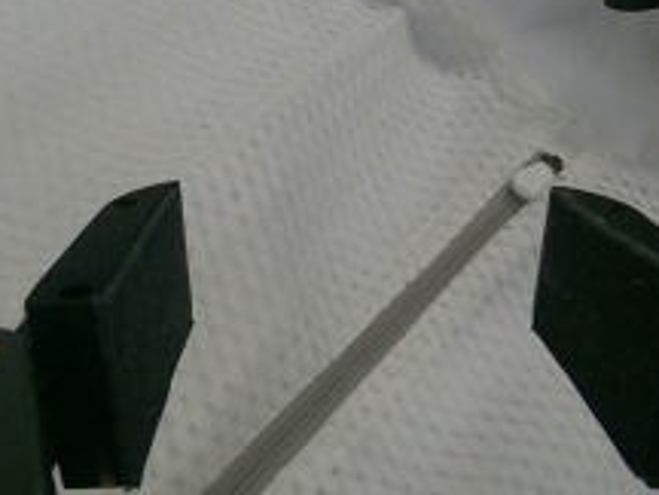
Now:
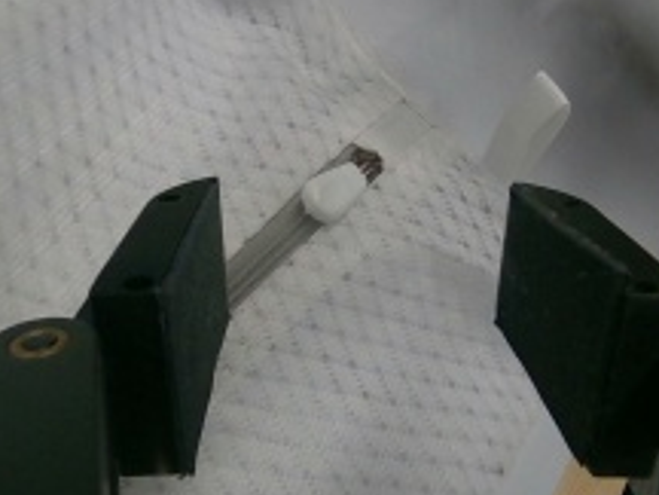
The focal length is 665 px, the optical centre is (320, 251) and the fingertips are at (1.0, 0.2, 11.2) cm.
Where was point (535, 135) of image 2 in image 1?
out of view
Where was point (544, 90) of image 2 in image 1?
out of view
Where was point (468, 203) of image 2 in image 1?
[629, 186]
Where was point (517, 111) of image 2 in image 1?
out of view
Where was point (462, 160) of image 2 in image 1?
[621, 159]
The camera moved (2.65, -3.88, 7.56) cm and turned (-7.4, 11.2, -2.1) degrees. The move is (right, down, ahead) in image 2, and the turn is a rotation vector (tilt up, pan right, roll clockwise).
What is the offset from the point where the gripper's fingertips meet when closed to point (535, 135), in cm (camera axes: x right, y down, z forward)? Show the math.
In image 1: out of view, so can't triangulate
Depth ≈ 16.4 cm
Right of the camera = (x - centre x) × depth / focal length = (535 - 320) × 16.4 / 665 = 5.3 cm
Down from the camera = (y - centre y) × depth / focal length = (135 - 251) × 16.4 / 665 = -2.9 cm
From the fingertips = (right, down, depth) - fingertips = (5.3, -2.9, 16.4) - (1.0, 0.2, 11.2) = (4.3, -3.1, 5.2) cm
Would closing now pinch that exact spot? no
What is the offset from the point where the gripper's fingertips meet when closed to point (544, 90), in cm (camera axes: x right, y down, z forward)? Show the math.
In image 1: out of view, so can't triangulate
Depth ≈ 15.5 cm
Right of the camera = (x - centre x) × depth / focal length = (544 - 320) × 15.5 / 665 = 5.2 cm
Down from the camera = (y - centre y) × depth / focal length = (90 - 251) × 15.5 / 665 = -3.8 cm
From the fingertips = (right, down, depth) - fingertips = (5.2, -3.8, 15.5) - (1.0, 0.2, 11.2) = (4.2, -4.0, 4.3) cm
Would closing now pinch that exact spot? no
